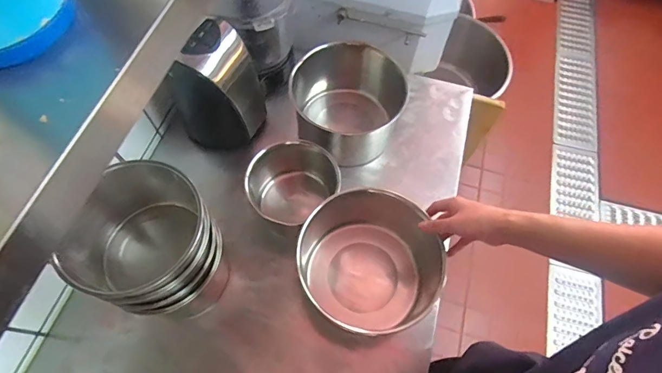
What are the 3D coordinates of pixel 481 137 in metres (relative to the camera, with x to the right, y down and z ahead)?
(0.360, -0.117, 0.930)

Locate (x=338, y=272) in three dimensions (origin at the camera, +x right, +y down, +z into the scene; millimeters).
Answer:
(14, 149, 675)

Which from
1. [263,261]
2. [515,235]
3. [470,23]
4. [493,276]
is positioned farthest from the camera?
[493,276]

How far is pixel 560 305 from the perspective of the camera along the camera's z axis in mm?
1320

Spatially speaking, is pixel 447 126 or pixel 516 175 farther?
pixel 516 175

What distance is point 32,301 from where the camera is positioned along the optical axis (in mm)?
612

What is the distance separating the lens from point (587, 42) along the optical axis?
187.2 cm

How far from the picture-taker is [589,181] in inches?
60.10

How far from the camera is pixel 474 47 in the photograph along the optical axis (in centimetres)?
115.0

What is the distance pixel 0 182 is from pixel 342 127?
62.6cm

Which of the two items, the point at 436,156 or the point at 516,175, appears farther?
the point at 516,175

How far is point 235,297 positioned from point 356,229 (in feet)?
0.778

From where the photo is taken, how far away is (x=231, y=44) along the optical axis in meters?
0.640

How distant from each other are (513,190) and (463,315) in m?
0.543

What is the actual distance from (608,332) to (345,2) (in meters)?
0.754

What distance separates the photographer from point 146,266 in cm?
57.2

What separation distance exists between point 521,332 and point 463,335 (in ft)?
0.686

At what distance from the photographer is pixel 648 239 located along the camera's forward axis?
41.7 centimetres

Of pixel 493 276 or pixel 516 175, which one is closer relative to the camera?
pixel 493 276

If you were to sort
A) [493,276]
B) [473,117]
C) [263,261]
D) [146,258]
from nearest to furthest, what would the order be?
[146,258]
[263,261]
[473,117]
[493,276]

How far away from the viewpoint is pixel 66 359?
60.2 cm

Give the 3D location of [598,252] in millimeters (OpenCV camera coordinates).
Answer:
(305, 75, 444)

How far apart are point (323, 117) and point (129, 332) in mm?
522
